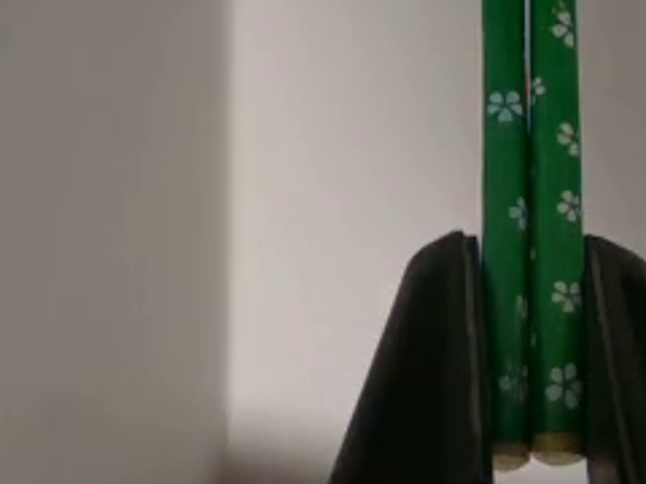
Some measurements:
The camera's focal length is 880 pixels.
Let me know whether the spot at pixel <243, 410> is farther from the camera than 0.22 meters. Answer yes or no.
yes
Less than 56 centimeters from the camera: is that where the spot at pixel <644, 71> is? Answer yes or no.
yes
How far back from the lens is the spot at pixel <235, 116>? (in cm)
about 28.3 centimeters
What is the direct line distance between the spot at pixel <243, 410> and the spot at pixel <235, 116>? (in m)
about 0.109 meters
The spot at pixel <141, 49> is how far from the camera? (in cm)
about 23.2 centimeters
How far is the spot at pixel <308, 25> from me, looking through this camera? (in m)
about 0.267 meters
